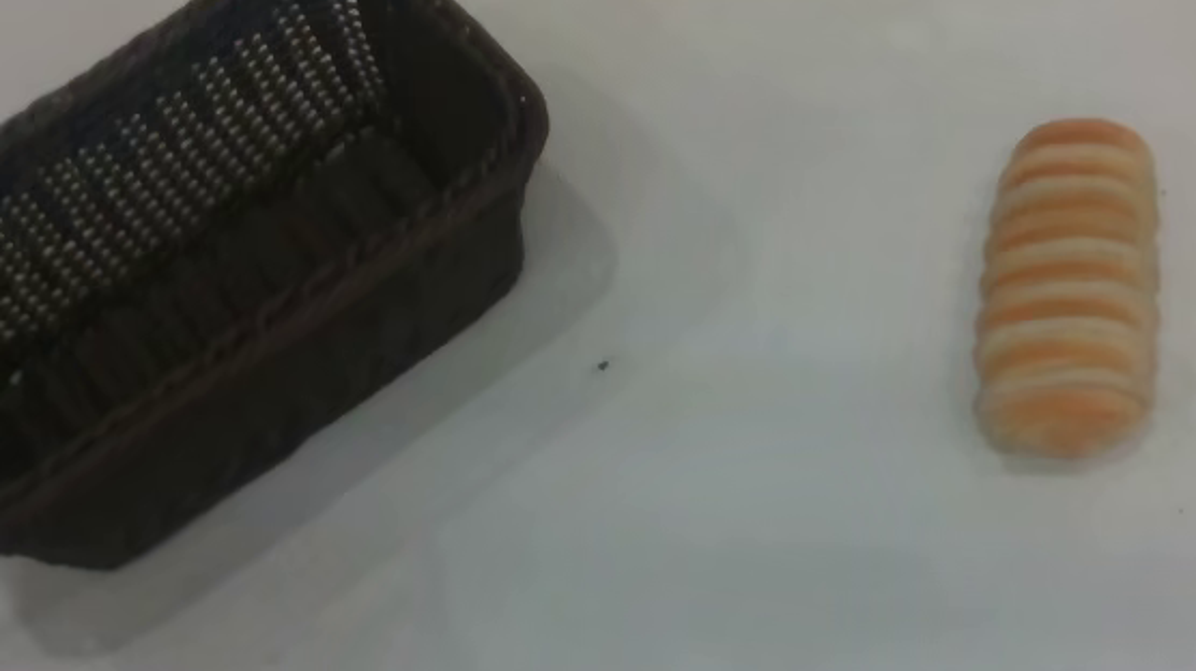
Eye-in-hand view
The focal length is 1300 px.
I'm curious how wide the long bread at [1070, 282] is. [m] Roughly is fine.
About 0.06 meters.

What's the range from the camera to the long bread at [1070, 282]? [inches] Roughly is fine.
About 19 inches.

